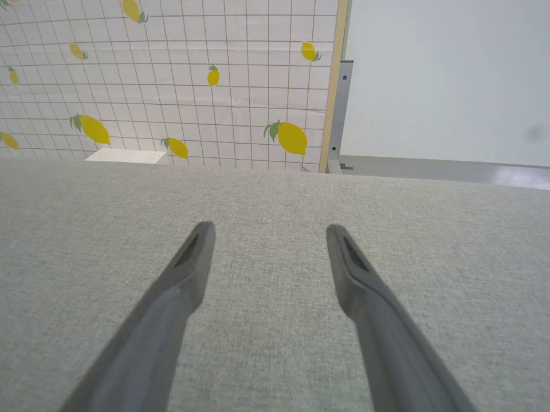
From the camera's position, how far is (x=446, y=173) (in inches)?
35.99

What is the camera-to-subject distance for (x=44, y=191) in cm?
24.0

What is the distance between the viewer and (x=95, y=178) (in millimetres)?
268

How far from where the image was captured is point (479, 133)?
86.1 centimetres

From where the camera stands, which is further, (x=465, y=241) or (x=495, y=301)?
(x=465, y=241)

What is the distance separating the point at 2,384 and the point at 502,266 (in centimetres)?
26.9

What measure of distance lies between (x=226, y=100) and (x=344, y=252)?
0.697 m

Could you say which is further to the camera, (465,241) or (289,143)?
(289,143)

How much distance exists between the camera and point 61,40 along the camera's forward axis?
0.664 m

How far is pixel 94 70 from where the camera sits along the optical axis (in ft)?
2.294

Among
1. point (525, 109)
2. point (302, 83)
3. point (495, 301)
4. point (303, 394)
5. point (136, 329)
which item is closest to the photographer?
point (136, 329)

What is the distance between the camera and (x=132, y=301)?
14.5 centimetres

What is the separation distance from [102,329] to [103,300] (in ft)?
0.061

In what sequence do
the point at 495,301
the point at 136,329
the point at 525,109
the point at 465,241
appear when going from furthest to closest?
the point at 525,109
the point at 465,241
the point at 495,301
the point at 136,329

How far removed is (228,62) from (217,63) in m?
0.026

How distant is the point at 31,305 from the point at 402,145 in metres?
0.962

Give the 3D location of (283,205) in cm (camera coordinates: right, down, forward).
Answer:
(0.7, 0.0, 23.0)

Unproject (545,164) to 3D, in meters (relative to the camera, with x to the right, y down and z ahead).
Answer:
(0.842, -0.130, 0.893)

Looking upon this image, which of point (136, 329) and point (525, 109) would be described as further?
point (525, 109)

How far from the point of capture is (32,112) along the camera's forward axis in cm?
78.4

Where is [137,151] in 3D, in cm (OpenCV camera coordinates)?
(-40.3, -15.9, 81.5)

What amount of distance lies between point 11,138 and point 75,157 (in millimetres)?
223

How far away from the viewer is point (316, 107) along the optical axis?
698mm
